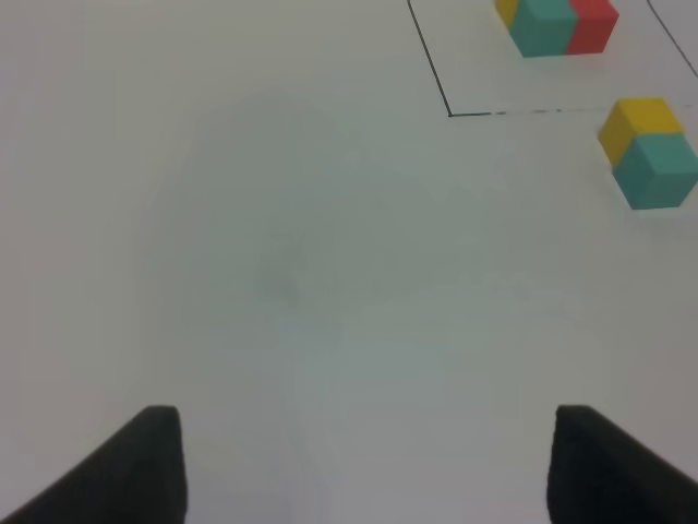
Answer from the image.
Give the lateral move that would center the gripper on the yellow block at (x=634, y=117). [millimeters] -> 203 mm right
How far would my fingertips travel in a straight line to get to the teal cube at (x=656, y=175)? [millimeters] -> Approx. 400 mm
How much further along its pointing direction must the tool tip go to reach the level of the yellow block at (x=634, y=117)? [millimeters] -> Approx. 389 mm
